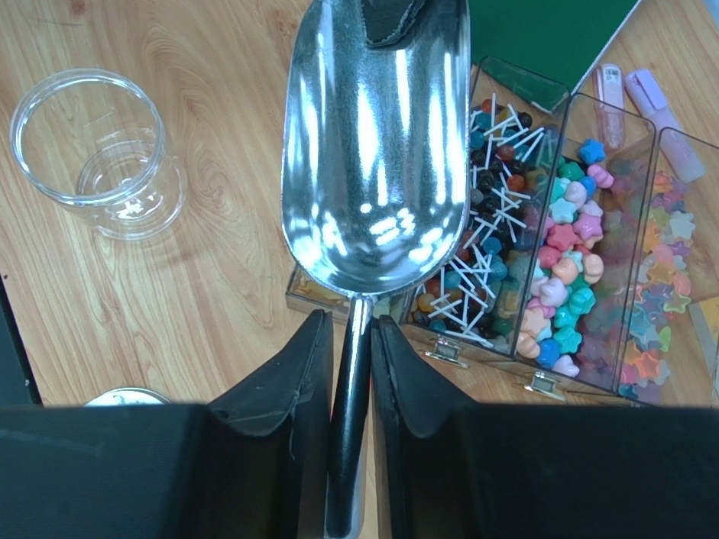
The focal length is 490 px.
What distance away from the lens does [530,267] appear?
0.361 m

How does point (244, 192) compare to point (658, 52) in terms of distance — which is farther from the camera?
point (658, 52)

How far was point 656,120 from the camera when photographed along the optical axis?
46.7 centimetres

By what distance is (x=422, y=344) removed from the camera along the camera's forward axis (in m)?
0.376

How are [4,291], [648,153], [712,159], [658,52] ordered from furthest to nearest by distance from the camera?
[658,52]
[712,159]
[648,153]
[4,291]

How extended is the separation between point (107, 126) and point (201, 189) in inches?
3.56

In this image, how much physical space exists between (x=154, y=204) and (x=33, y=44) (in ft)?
0.548

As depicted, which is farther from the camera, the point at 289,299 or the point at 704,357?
the point at 704,357

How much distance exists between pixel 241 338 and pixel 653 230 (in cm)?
36.3

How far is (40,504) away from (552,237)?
417 millimetres

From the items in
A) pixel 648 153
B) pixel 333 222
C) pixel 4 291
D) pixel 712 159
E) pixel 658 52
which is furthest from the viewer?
pixel 658 52

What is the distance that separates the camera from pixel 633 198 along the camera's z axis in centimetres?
40.6

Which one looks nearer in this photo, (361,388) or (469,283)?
(361,388)

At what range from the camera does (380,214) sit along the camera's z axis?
14.5cm

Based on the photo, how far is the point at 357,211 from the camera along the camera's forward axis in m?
0.146

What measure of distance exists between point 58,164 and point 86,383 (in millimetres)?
170

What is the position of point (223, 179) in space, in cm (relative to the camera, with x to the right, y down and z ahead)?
(-11.0, -7.2, 39.6)

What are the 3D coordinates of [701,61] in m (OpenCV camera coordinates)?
(0.350, -0.214, 0.504)

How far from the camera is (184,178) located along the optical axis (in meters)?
0.391

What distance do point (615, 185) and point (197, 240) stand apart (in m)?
0.357

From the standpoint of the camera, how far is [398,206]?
14.5 cm

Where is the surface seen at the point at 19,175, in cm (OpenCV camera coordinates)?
(-26.0, -7.2, 37.0)

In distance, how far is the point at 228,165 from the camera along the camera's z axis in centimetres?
39.9
